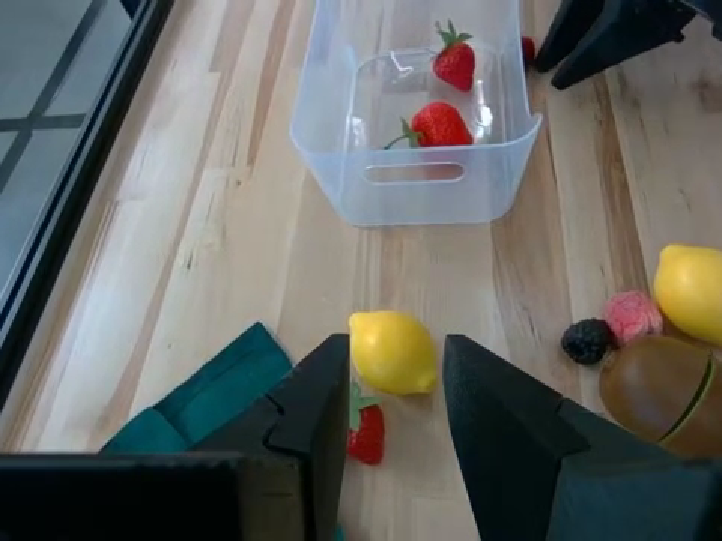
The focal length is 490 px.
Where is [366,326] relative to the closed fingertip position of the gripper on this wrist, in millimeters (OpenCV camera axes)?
(-7, 11, 160)

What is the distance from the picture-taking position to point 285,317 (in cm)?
31.7

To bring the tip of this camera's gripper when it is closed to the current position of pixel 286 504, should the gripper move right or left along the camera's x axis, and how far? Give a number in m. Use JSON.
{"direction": "left", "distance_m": 0.017}

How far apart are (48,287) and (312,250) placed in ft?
0.661

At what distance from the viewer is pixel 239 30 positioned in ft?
1.553

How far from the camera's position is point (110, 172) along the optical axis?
1.346ft

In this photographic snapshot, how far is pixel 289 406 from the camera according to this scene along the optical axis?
0.070m

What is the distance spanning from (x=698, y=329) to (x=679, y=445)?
6.7 centimetres

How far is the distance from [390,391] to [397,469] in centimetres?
4.2

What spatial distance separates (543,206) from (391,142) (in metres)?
0.122

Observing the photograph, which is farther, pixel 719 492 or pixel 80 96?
pixel 80 96

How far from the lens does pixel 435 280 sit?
12.19 inches

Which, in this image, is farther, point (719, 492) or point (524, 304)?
point (524, 304)

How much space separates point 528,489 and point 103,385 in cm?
31.9

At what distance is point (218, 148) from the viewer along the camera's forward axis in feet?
1.314

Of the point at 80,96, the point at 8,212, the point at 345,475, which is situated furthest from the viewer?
the point at 80,96

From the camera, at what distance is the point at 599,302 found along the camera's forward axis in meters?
0.283

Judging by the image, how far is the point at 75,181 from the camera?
1.296 ft

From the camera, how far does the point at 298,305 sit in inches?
12.57

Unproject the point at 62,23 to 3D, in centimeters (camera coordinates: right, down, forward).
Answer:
(-139.7, -115.8, 226.7)

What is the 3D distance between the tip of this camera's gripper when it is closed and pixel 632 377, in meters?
0.171

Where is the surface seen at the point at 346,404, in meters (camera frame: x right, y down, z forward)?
(-0.003, 0.025, 0.091)

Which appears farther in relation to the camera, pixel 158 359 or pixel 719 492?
pixel 158 359

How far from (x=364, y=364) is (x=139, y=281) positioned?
0.189 m

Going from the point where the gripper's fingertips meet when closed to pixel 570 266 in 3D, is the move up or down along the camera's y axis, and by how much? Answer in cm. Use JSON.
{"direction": "up", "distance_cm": 2.2}

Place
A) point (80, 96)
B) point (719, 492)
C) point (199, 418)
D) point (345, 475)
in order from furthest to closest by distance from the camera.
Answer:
point (80, 96), point (199, 418), point (345, 475), point (719, 492)

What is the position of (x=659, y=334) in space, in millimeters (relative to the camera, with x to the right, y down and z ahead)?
(157, 34, 254)
